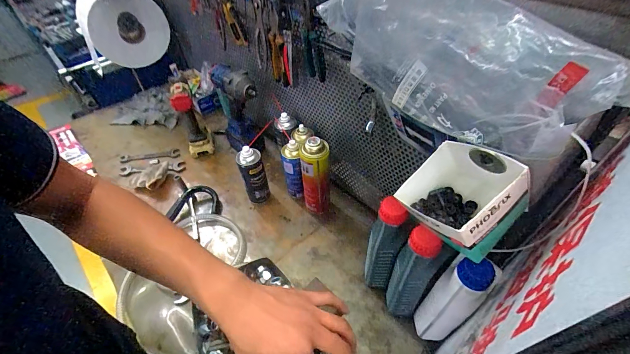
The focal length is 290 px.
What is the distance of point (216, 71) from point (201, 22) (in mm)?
245

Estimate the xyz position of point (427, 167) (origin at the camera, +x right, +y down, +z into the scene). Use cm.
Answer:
(13.1, -1.1, 34.2)

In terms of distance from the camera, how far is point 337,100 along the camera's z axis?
69.8cm

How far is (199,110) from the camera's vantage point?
113.4cm

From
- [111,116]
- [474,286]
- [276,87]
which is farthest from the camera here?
[111,116]

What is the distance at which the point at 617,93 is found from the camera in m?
0.277

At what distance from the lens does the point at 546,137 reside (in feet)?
0.869

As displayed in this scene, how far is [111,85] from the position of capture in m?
1.224

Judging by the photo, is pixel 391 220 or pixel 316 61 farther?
pixel 316 61

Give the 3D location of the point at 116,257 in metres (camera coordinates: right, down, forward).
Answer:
(-0.241, 0.098, 0.357)

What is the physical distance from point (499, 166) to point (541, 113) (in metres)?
0.062

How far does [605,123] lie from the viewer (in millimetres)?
322

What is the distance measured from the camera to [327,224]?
78.2 centimetres

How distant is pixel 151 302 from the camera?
0.656 meters

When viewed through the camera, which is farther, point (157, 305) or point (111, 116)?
point (111, 116)

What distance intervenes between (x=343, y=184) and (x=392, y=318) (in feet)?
1.206

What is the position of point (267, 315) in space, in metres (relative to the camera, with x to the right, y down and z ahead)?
(-0.052, 0.152, 0.322)

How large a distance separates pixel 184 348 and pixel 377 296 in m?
0.413

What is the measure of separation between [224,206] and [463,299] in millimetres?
633

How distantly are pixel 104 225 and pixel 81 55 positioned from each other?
4.142 ft

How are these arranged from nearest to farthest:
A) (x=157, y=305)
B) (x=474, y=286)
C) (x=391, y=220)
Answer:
(x=474, y=286), (x=391, y=220), (x=157, y=305)

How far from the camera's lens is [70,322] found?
369 millimetres

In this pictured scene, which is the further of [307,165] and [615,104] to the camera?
[307,165]
